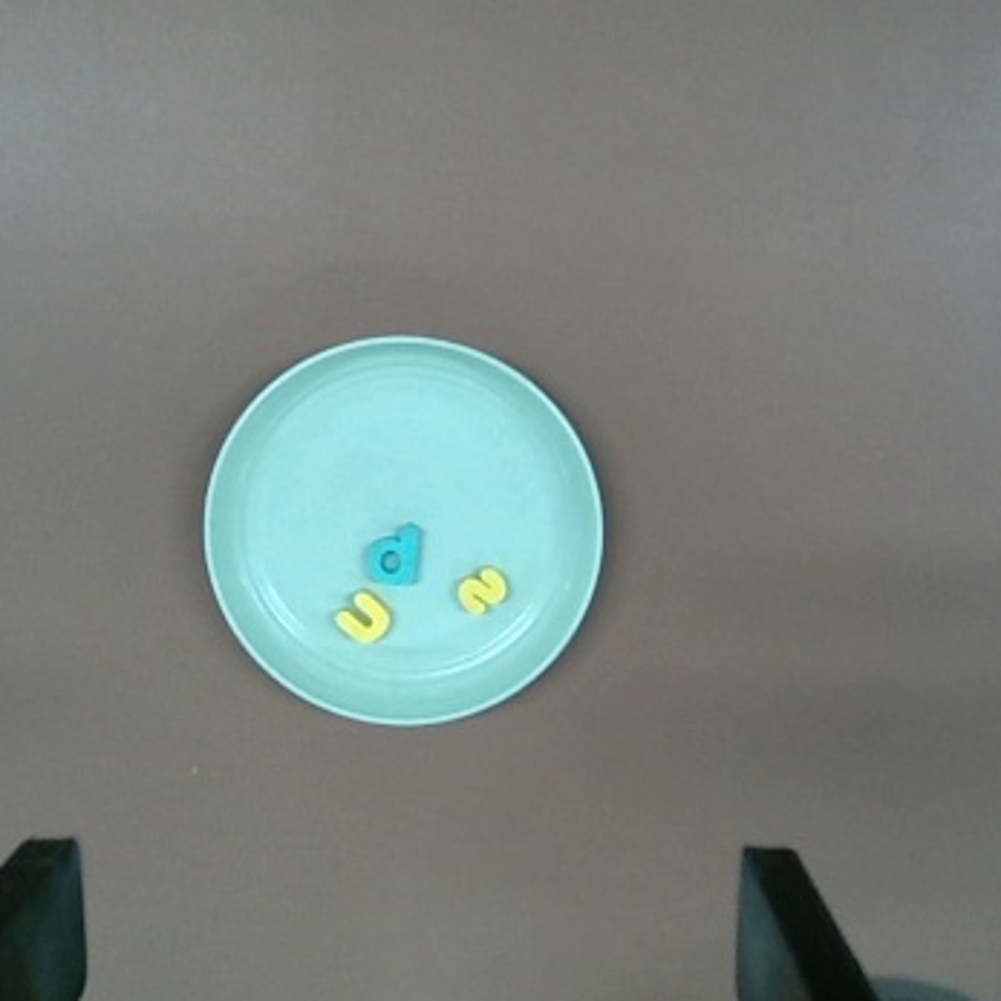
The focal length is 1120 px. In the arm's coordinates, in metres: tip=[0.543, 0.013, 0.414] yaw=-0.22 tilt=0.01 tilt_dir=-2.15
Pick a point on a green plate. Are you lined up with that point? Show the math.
Green plate: at (269, 462)
Where the gripper would land: (469, 480)
Offset right in the image ≈ -0.101 m
Offset up in the image ≈ 0.011 m
Image right, in the arm's axes = (cos(yaw), sin(yaw)) = (cos(-0.22), sin(-0.22)) = (0.976, -0.218)
Image up, in the arm's axes = (-sin(yaw), cos(yaw)) = (0.218, 0.976)
Move = offset right × image right + offset up × image up = -0.101 × (0.976, -0.218) + 0.011 × (0.218, 0.976) = (-0.096, 0.033) m
New position = tip + move = (0.543, 0.013) + (-0.096, 0.033) = (0.447, 0.046) m
Length of the move = √((-0.096)² + 0.033²) = 0.102 m
Lined up (within 0.02 m)? 0.102 ≥ 0.02, so no
